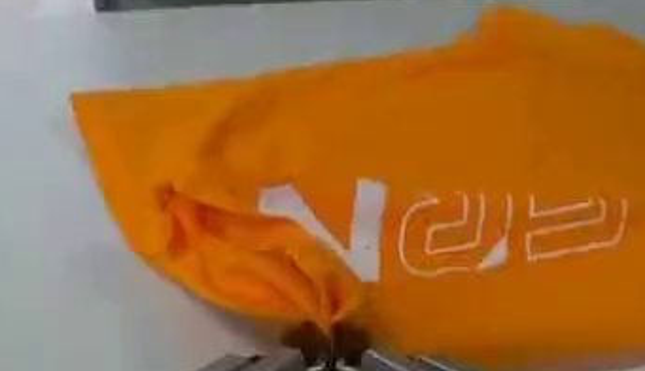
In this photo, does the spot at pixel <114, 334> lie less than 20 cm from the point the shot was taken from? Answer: No
